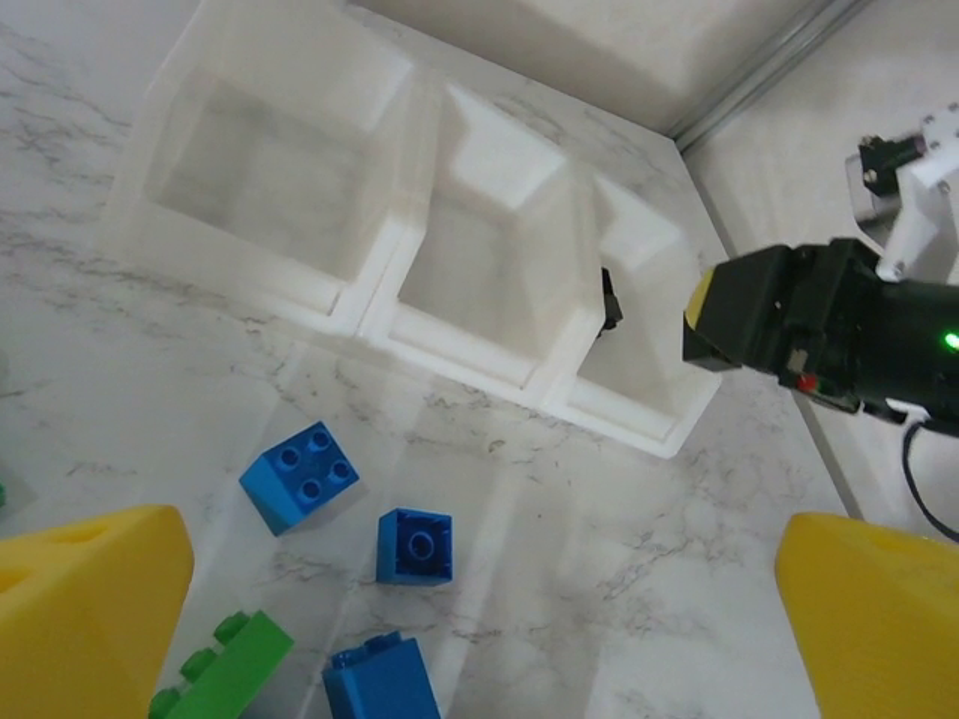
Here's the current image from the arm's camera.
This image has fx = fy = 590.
Prompt: Along the tool's pointing axis, how far past the tip is the glossy green brick at (225,667)?
A: 9.9 centimetres
B: 1.7 centimetres
C: 3.1 centimetres
D: 5.5 centimetres
Response: D: 5.5 centimetres

Prompt: how far sideways is the tray at (375,300) from the tool tip
A: right: 5.7 centimetres
B: left: 5.7 centimetres
Response: B: left: 5.7 centimetres

Prompt: Looking at this frame, how far are the fingertips from the studded blue brick at (300,475)?
A: 11.6 centimetres
B: 16.8 centimetres
C: 24.4 centimetres
Response: B: 16.8 centimetres

Prompt: To point the jaws dead-on at the glossy green brick at (225,667), how much should they move horizontally and vertically in the tool frame?
A: left: 9.1 centimetres, then down: 12.5 centimetres
B: right: 9.1 centimetres, then up: 12.5 centimetres
C: left: 9.1 centimetres, then up: 12.5 centimetres
D: right: 9.1 centimetres, then down: 12.5 centimetres
Response: A: left: 9.1 centimetres, then down: 12.5 centimetres

Prompt: Determine if the end effector, advanced 30 centimetres along its pointing direction, would still be short of the tray at (375,300).
A: Yes
B: No
Response: B: No

